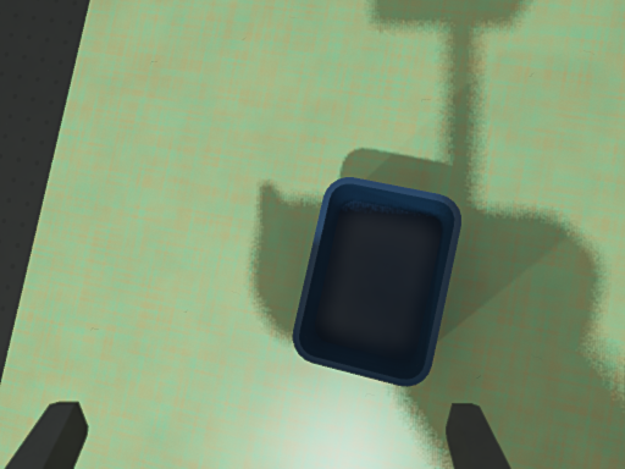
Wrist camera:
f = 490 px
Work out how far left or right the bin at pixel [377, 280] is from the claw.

Right by 5.0cm.

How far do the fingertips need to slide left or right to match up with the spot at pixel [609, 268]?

Right by 17.6cm.

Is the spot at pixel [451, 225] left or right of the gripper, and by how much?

Right by 8.0cm.

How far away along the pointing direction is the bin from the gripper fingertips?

14.3cm.

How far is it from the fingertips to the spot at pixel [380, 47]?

24.3cm.

